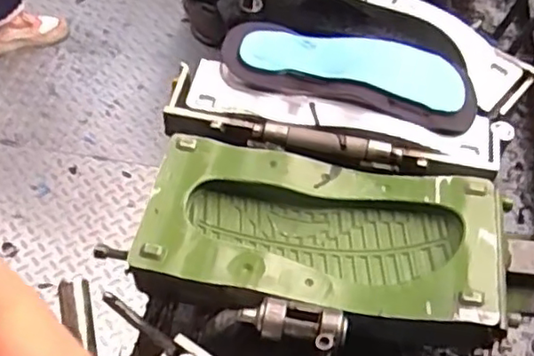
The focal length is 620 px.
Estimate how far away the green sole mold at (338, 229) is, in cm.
62.1
